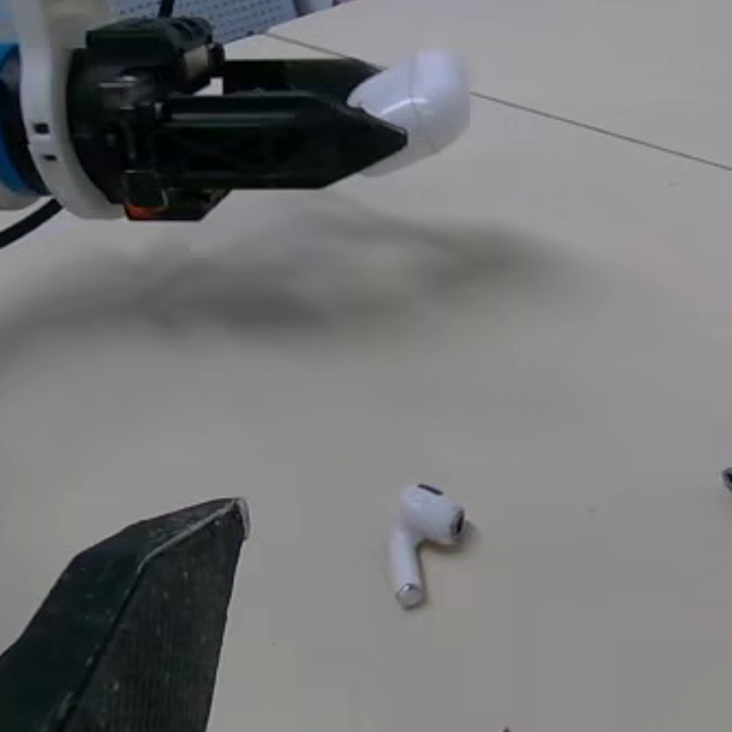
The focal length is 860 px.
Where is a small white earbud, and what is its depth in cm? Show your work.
Location: (418, 95)
Opposite edges: (393, 68), (429, 155)
Size in the image = sqrt((429 - 393)**2 + (155 - 68)**2) = 94 px
Physical size ~ 3.0 cm
Distance = focal length * physical size / size in the image = 860 * 3.0 / 94 = 27.4 cm
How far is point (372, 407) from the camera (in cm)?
25.4
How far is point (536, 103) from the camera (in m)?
0.444
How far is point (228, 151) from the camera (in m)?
0.263
